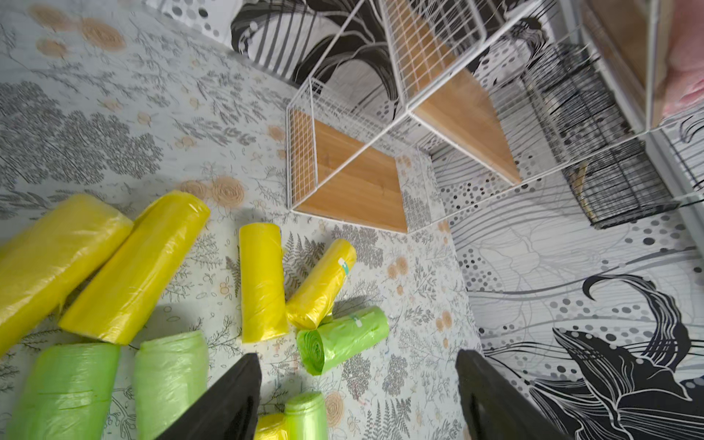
In this wrist-cam shot, is the green roll at x=328, y=344 on the left or the right side of the fingers? Tell me briefly.
That's left.
you're the gripper. is the labelled yellow roll at x=265, y=324 less than 40 cm from your fingertips?
yes
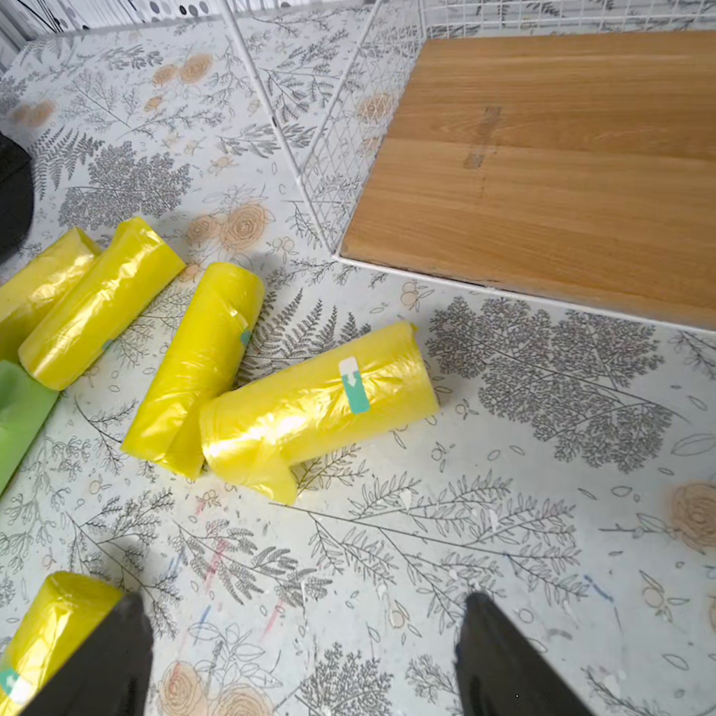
In this wrist-cam shot, is the labelled yellow roll at x=200, y=363 on the left or the right side of the fingers? Tell me briefly.
That's left.
